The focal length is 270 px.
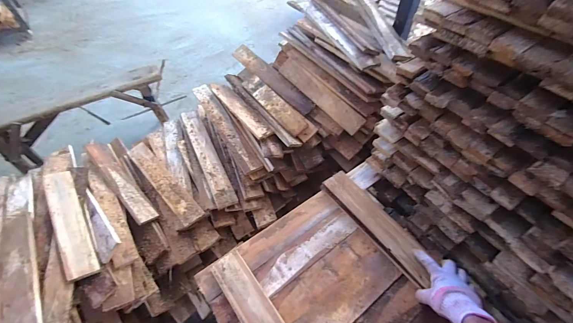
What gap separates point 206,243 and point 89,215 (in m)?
0.37

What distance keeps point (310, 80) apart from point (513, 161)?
27.58 inches

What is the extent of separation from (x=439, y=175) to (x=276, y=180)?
55.1 centimetres

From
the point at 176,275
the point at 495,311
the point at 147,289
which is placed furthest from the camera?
the point at 176,275

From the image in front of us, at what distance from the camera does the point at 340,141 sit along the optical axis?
0.98m

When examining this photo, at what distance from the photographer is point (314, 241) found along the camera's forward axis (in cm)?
67.7

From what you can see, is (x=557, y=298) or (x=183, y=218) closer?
(x=557, y=298)

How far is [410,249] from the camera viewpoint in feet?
2.05

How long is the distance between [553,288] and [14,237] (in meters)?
1.28

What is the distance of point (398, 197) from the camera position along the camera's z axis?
2.593ft

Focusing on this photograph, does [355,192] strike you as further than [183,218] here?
No

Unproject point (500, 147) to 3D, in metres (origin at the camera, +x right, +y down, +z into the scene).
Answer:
(0.384, -0.026, 0.477)

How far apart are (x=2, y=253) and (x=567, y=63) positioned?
1299 millimetres

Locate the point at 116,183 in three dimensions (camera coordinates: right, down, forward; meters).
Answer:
(-0.590, 0.075, 0.942)

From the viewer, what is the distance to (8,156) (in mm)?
1460

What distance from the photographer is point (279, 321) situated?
0.56 meters

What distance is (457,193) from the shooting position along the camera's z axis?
568 millimetres

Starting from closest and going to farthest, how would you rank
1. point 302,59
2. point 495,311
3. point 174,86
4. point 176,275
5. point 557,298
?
point 557,298, point 495,311, point 176,275, point 302,59, point 174,86

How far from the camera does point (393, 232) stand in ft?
2.17

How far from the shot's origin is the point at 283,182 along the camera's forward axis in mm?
1013

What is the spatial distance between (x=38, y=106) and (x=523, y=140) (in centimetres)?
190.6

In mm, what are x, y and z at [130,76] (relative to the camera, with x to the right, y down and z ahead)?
(-877, -479, 1519)
